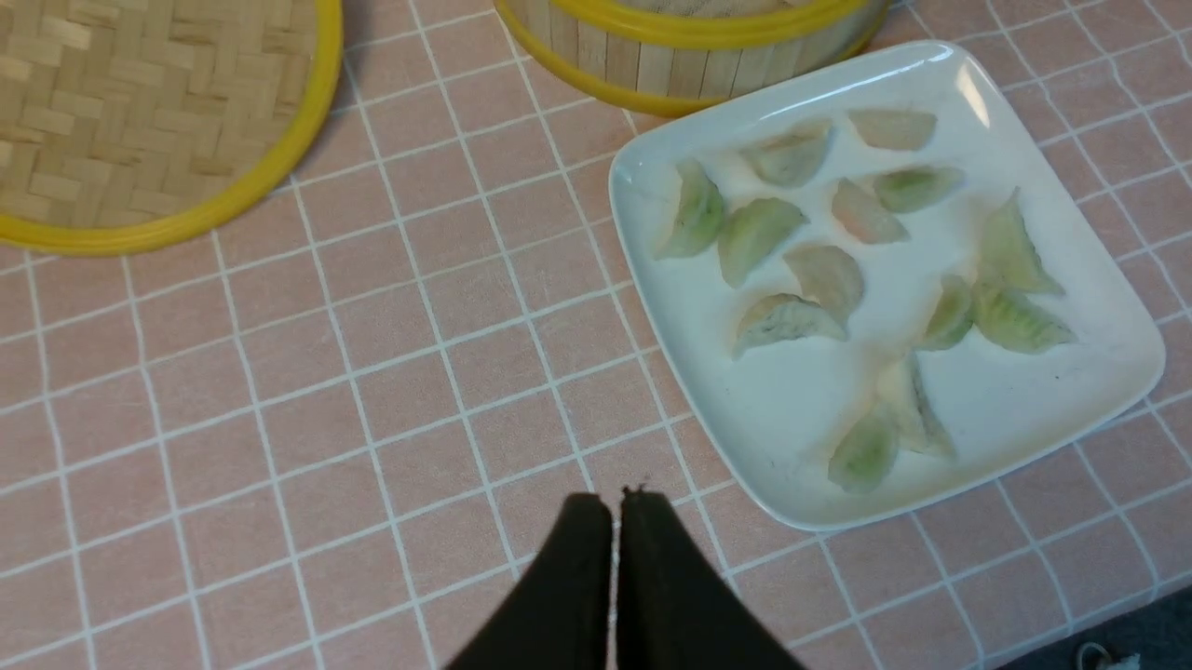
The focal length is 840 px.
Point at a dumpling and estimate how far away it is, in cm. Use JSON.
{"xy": [701, 203], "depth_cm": 43.0}
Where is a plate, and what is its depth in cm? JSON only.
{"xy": [776, 401], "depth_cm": 42.1}
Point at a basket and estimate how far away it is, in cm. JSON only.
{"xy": [664, 63], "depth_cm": 44.7}
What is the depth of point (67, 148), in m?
0.45
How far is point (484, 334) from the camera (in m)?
0.44
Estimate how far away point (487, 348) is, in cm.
43.3
